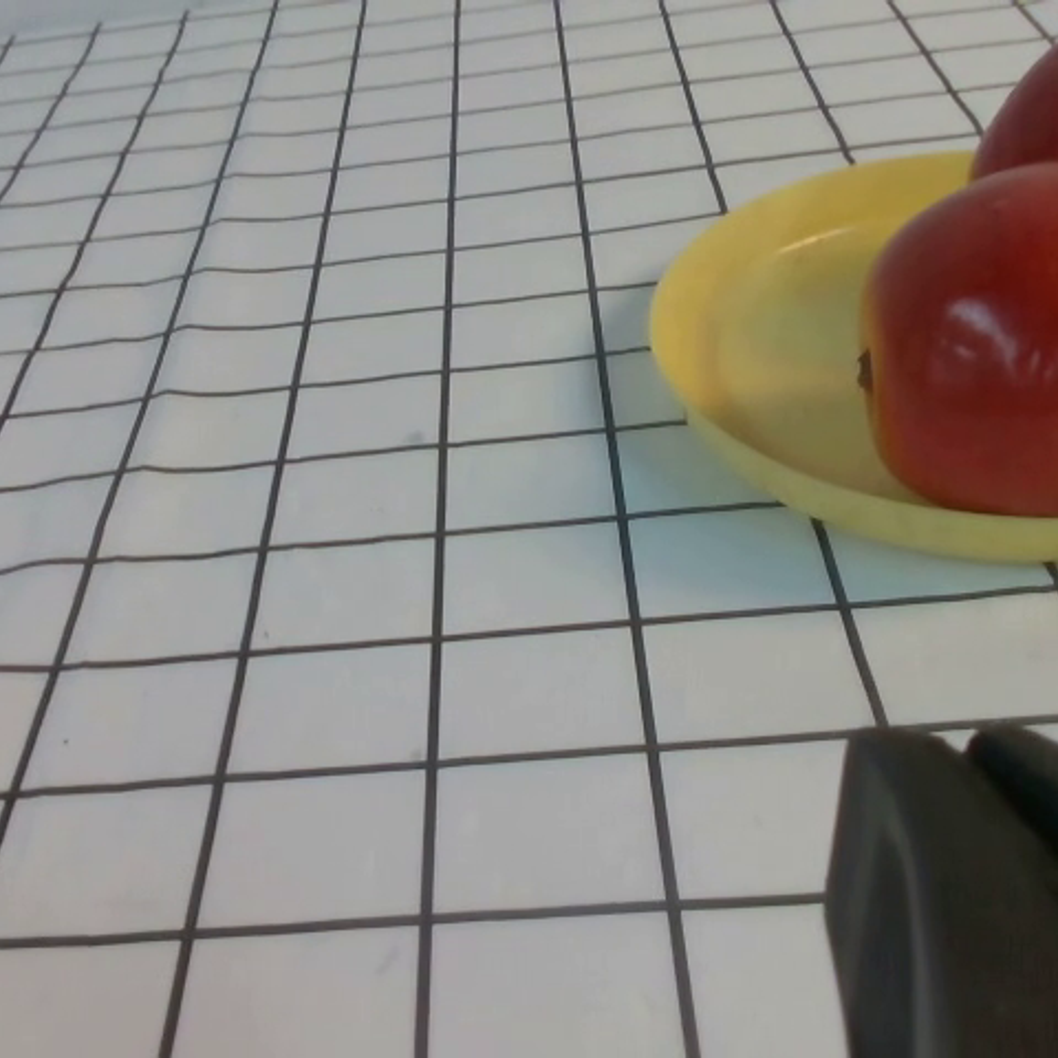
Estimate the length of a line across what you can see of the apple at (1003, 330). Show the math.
Physical span: about 7.5 cm
Opposite edges: (1003, 168), (1003, 514)
Span in pixels = 514 - 168 = 346 px
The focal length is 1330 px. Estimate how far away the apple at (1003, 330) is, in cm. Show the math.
Distance from the camera = focal length * physical span / span in pixels = 1330 * 7.5 / 346 = 28.8 cm
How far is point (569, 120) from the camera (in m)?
0.544
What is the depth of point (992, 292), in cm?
27.2
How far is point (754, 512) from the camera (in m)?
0.338
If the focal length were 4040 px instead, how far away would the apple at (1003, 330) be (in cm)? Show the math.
Distance from the camera = focal length * physical span / span in pixels = 4040 * 7.5 / 346 = 87.6 cm
